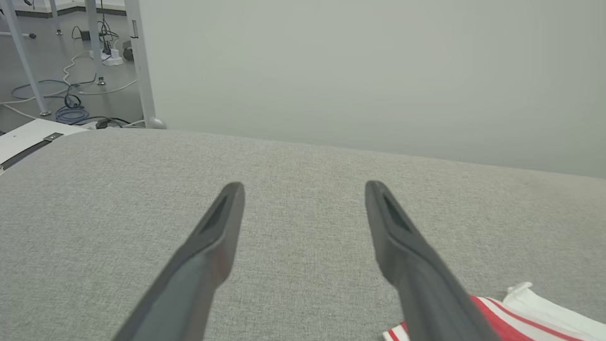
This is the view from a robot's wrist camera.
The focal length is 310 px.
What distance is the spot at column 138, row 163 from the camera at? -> 36.5 cm
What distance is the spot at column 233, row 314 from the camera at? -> 22.5 cm
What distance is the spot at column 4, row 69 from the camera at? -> 142.9 cm
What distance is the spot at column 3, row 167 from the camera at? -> 60.0 cm
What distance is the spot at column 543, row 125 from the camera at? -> 66.9 cm
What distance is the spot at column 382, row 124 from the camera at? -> 68.3 cm
